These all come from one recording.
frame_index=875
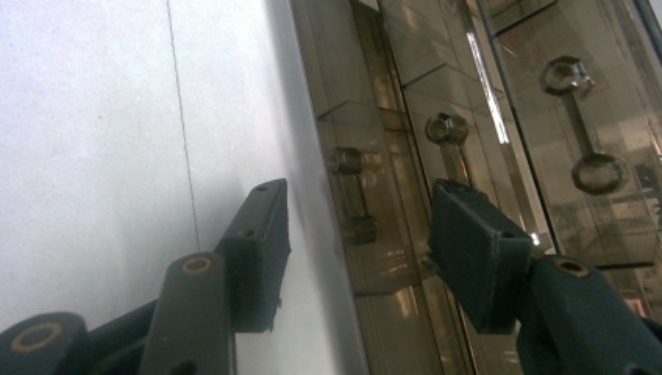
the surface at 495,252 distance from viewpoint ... 6.4 cm
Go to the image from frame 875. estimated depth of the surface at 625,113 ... 8.0 cm
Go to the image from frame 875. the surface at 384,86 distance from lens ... 12.5 cm
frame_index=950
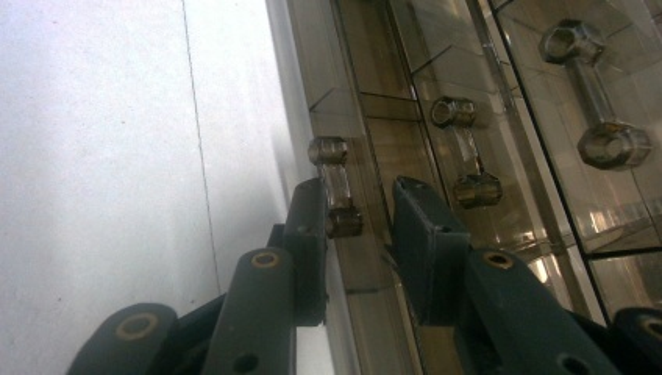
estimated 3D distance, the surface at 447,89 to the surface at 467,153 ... 1.9 cm
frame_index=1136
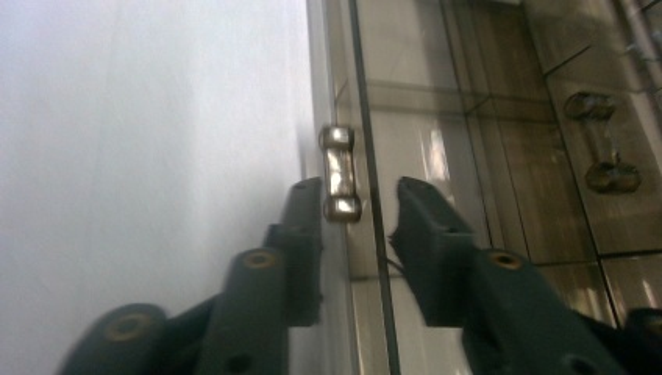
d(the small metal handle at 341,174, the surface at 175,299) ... 6.5 cm
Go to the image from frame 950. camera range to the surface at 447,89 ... 9.0 cm
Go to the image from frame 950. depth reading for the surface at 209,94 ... 12.0 cm
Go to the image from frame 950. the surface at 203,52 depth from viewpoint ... 12.3 cm
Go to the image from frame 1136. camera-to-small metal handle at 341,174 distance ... 9.8 cm
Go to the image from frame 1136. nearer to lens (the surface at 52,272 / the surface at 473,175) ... The surface at 52,272
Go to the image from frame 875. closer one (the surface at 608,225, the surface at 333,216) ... The surface at 608,225
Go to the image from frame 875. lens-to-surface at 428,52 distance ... 11.7 cm
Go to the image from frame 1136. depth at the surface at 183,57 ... 12.9 cm
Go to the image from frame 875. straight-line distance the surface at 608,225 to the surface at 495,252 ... 4.2 cm
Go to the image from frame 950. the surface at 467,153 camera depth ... 8.4 cm
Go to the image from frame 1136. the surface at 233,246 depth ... 11.5 cm
